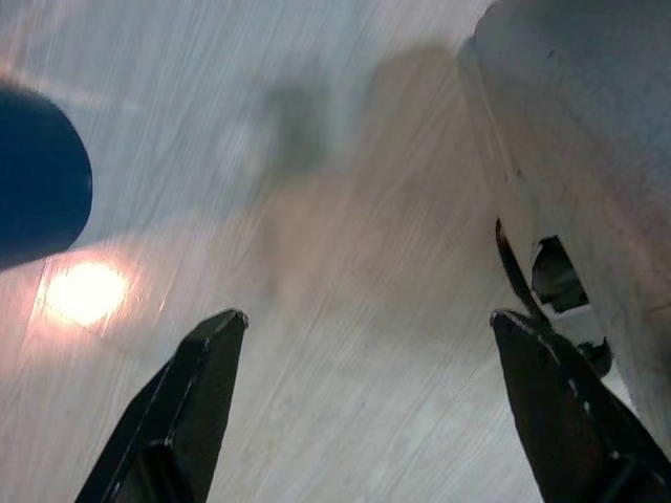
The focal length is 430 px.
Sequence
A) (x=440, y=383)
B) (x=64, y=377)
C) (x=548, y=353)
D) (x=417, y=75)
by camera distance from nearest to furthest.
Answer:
1. (x=548, y=353)
2. (x=417, y=75)
3. (x=440, y=383)
4. (x=64, y=377)

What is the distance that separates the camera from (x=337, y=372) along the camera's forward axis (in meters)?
0.523

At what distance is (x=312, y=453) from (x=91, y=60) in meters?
0.552

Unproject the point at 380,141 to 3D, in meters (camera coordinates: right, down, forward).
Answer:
(0.042, -0.113, 0.449)

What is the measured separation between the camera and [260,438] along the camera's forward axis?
57.2 centimetres

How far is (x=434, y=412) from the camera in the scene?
0.507 meters

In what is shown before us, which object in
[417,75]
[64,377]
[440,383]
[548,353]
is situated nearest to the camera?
[548,353]

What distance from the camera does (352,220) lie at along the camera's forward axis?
47.5 centimetres

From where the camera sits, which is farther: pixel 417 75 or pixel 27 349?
pixel 27 349

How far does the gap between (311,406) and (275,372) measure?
63mm

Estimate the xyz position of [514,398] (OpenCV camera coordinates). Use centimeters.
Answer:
(4.3, 3.6, 10.4)

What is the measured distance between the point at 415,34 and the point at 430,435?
447mm

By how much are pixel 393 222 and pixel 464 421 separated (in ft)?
0.822

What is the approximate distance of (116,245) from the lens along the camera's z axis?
1.801 ft

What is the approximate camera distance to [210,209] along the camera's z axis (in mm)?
508

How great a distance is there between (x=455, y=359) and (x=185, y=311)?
340 mm

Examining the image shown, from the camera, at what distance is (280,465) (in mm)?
575

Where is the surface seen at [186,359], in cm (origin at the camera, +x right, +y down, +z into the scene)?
(-2.9, 2.1, 8.2)

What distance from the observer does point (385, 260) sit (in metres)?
0.478

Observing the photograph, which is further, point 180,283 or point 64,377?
point 64,377

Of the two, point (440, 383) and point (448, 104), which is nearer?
point (448, 104)

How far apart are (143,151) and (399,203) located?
1.020 ft

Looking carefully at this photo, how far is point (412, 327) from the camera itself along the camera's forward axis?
19.28 inches
